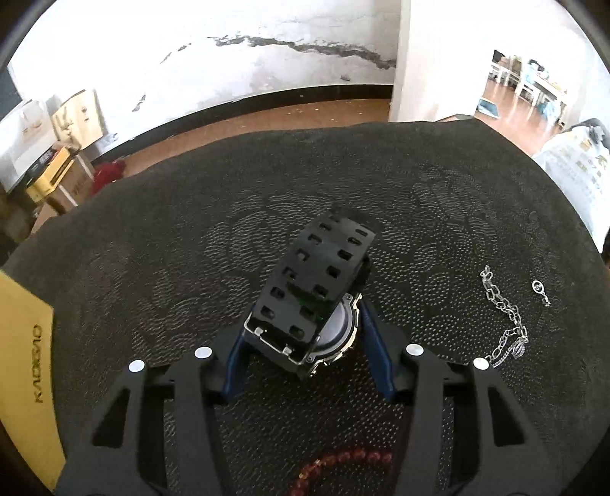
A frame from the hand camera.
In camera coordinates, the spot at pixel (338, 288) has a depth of 2.7 inches.
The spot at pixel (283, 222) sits 6.4 inches from the camera.
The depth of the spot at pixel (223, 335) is 3.3 inches.
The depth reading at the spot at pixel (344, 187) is 7.1 inches.
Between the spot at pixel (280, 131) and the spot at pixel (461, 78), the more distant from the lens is the spot at pixel (461, 78).
